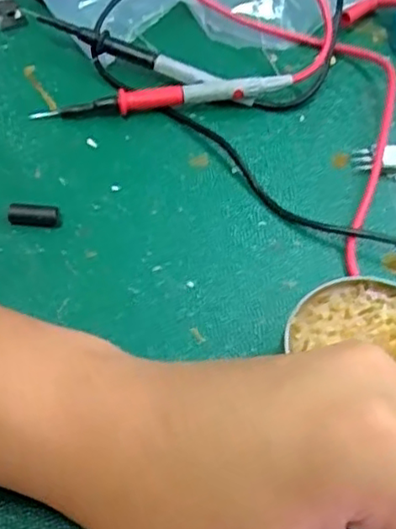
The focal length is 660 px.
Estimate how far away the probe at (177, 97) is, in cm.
33.9
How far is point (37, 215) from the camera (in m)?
0.30
